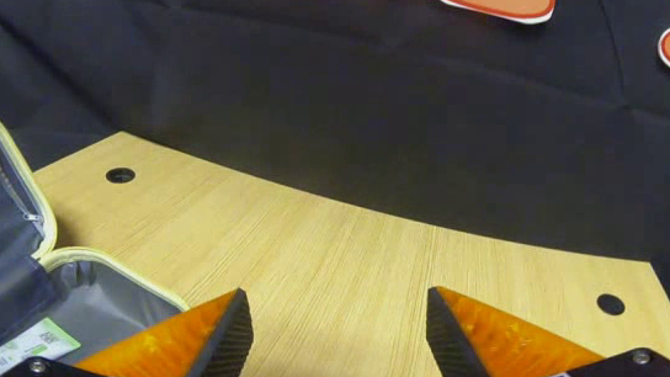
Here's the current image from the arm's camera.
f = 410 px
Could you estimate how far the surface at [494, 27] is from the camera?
The depth is 38.9 centimetres.

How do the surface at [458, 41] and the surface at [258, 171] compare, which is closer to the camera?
I'd say the surface at [458, 41].

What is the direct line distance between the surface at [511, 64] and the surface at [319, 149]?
Looks like 30.5 centimetres.

